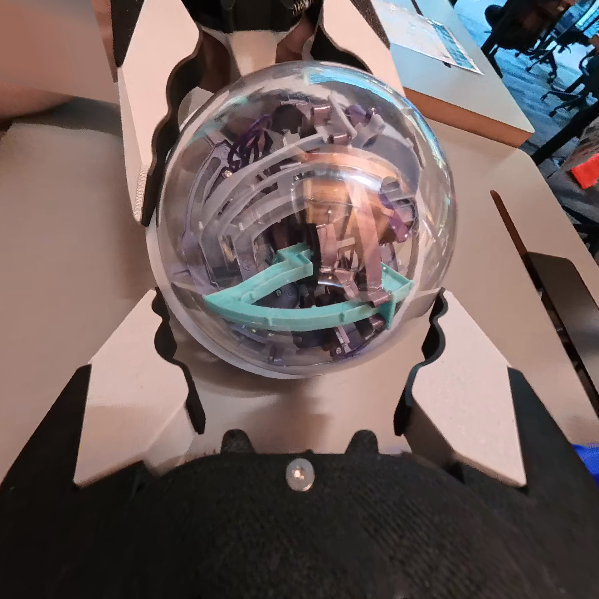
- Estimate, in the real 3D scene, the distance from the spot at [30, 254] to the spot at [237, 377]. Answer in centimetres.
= 17.0
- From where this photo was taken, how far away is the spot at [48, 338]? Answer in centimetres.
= 16.1
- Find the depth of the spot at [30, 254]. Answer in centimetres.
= 17.8
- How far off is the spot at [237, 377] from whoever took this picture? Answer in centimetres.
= 18.5
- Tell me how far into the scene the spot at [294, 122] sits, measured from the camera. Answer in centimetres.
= 10.3
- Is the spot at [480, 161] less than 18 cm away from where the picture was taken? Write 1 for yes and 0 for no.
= 0
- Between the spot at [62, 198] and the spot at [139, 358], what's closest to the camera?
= spot at [139, 358]
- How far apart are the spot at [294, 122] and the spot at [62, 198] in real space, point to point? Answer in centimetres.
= 21.2
